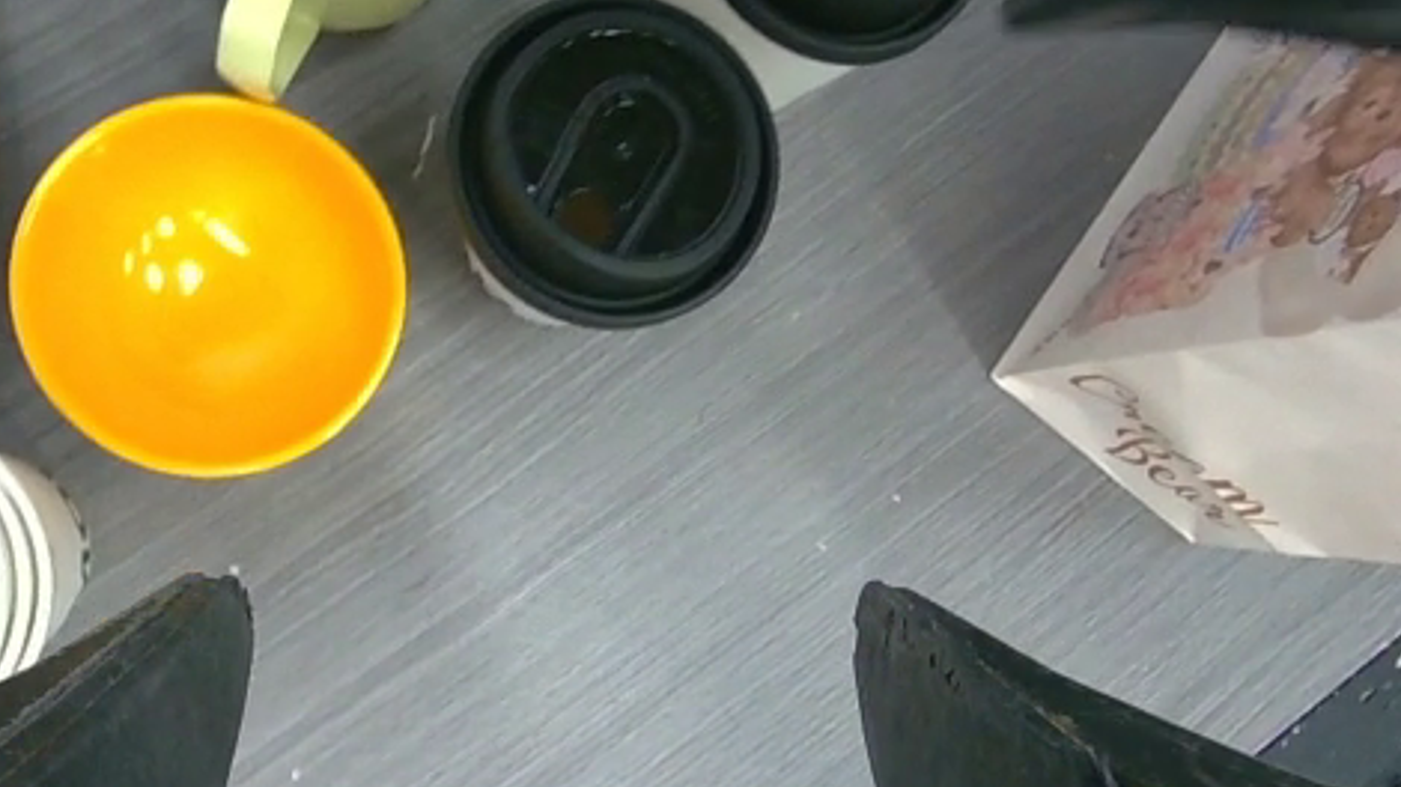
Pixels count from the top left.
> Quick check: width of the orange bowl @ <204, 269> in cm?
11 cm.
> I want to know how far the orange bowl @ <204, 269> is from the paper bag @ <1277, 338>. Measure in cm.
31 cm.
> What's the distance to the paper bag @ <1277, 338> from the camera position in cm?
31 cm.
